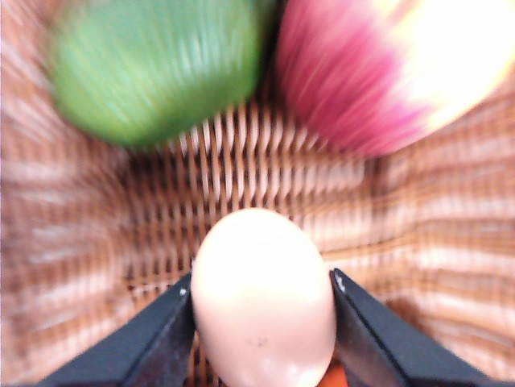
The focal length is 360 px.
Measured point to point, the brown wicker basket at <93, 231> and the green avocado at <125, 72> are 2.7 inches apart.
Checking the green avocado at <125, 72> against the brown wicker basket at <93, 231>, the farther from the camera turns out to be the brown wicker basket.
